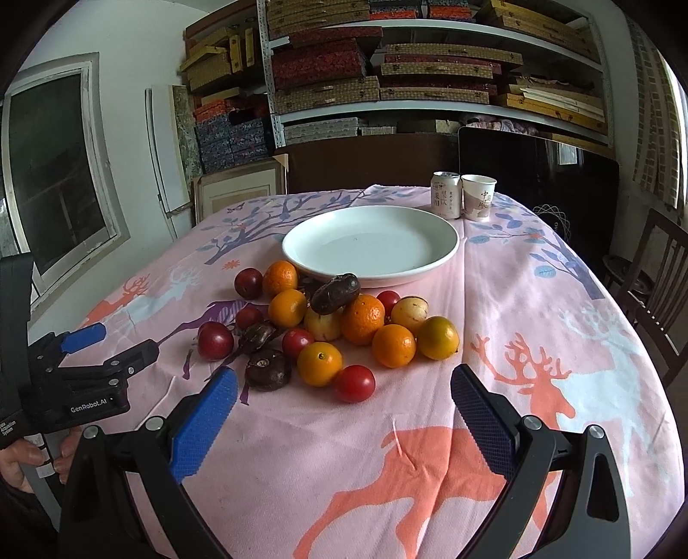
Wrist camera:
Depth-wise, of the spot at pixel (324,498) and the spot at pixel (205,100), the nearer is the spot at pixel (324,498).
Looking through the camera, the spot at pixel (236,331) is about 286 mm away.
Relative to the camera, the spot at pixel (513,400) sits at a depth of 171 mm.
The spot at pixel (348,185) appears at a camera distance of 1275 mm.
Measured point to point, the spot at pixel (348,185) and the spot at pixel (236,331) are 1161 mm apart.
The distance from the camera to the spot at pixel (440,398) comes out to 186 mm.
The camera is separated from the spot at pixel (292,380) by 220 mm.
